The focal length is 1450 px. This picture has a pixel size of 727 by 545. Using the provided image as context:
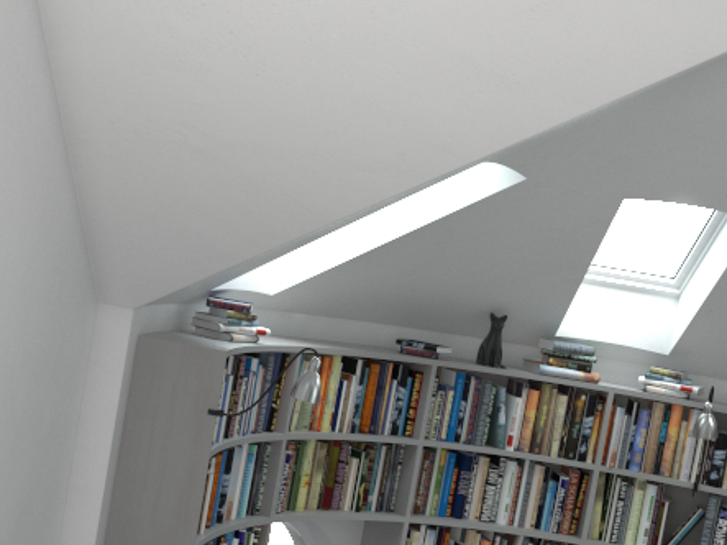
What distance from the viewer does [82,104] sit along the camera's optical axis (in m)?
3.79

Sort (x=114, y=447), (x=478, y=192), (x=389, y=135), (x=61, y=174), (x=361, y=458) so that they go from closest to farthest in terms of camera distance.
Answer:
1. (x=389, y=135)
2. (x=61, y=174)
3. (x=114, y=447)
4. (x=478, y=192)
5. (x=361, y=458)

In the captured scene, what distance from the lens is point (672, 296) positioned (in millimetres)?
7503

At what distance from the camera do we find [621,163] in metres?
6.16

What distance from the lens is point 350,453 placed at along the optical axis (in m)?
6.99

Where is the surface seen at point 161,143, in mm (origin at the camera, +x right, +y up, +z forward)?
(-550, 351, 3944)

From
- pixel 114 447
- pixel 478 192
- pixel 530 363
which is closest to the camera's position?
pixel 114 447

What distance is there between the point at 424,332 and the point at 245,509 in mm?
1553

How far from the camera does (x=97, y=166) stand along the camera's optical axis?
4.13m

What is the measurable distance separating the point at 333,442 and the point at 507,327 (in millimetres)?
1176

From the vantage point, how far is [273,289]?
6.53m

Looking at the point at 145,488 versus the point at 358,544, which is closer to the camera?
the point at 145,488

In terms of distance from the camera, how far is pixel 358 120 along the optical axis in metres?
3.68

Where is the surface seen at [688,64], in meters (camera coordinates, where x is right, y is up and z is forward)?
(0.70, 0.45, 3.26)

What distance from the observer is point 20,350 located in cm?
383

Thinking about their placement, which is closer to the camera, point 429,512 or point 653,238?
point 429,512

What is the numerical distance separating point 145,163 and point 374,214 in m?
2.38

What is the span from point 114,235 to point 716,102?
2.54 m

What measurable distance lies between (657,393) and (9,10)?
16.2 ft

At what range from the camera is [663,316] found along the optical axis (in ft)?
24.6

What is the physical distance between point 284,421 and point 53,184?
2.67m

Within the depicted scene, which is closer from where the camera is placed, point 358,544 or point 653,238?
point 358,544

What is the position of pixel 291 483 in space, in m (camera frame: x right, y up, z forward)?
(-0.33, -0.97, 6.64)
